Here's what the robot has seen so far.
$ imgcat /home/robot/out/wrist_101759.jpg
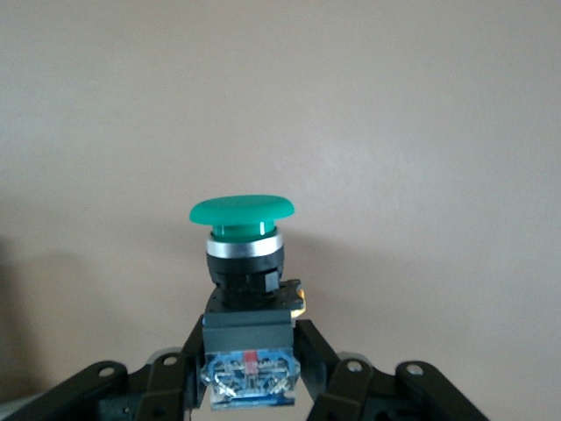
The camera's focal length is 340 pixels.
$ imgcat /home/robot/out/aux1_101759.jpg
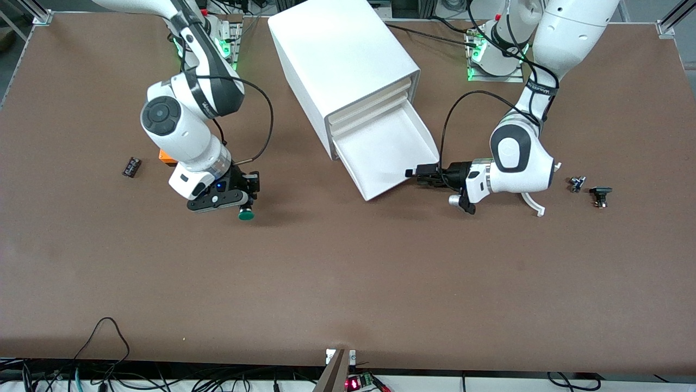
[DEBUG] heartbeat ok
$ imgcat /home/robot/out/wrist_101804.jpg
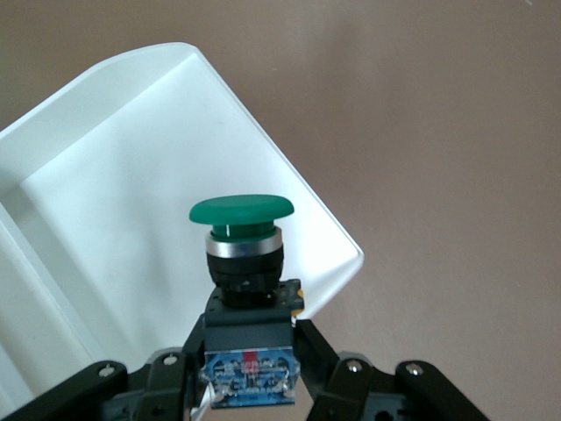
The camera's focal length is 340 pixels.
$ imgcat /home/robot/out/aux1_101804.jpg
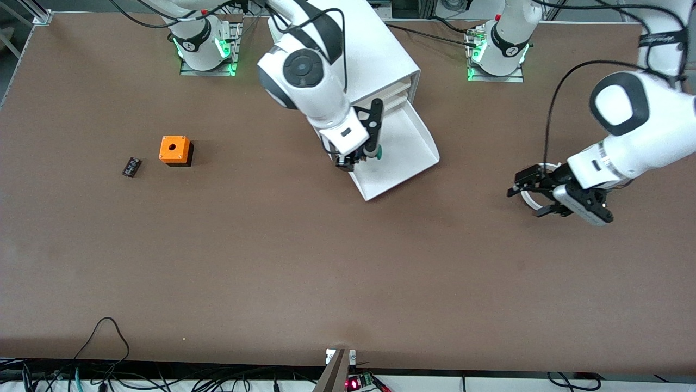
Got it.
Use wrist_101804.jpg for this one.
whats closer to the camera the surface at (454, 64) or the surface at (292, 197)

surface at (292, 197)

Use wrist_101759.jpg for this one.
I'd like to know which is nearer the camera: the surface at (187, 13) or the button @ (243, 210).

button @ (243, 210)

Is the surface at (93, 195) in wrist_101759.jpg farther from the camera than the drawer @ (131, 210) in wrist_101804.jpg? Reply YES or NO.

YES

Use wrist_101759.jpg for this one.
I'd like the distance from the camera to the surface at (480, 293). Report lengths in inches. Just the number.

12.7

